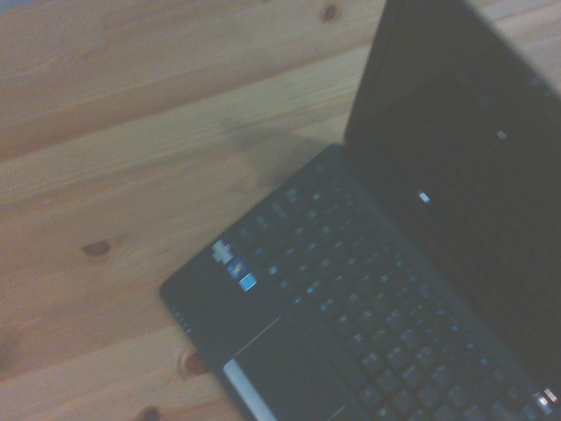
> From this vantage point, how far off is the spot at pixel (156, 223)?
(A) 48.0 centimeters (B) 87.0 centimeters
A
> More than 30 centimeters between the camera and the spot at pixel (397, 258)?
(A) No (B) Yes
B
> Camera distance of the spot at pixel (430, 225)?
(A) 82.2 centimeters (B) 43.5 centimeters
B
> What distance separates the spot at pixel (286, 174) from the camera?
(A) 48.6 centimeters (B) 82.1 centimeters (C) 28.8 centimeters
A
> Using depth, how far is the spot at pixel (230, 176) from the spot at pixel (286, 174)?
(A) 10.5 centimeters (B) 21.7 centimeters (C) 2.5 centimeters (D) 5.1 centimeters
D
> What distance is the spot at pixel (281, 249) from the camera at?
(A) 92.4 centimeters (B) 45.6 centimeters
B
